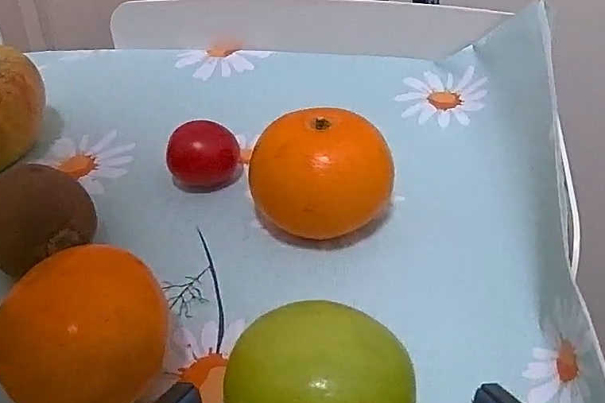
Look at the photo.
Input: From the camera's spot, on which side of the kiwi should I tell someone to look for the green apple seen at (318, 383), left or right?
Output: right
Input: Which one, the green apple or the red fruit seen at (203, 153), is not the leftmost of the two?
Output: the green apple
Input: Stretching a string straight from the camera to each, which of the green apple or the kiwi needs less string?
Output: the green apple
Input: If I poke the light blue daisy cloth seen at (464, 269) on its left side, will it slide toward the centre of the photo?
Output: no
Input: Is the claim 'the kiwi is nearer the camera than the green apple' true?
Output: no
Input: Is the kiwi the wrong answer to 'which is more to the right in this image, the kiwi or the red fruit seen at (203, 153)?'
Output: yes
